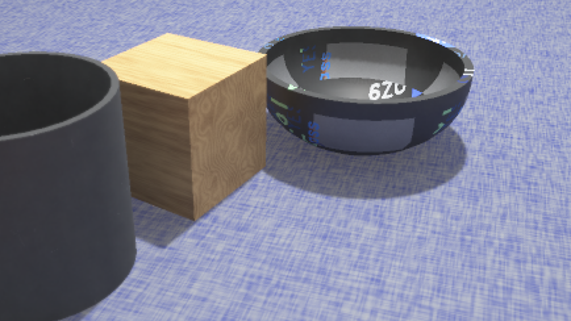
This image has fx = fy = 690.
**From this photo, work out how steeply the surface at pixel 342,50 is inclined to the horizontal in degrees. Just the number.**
78

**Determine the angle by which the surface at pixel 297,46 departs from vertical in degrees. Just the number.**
4

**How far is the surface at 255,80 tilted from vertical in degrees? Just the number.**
0

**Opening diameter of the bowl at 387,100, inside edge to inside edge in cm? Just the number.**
11

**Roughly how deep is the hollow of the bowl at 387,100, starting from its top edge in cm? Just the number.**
4

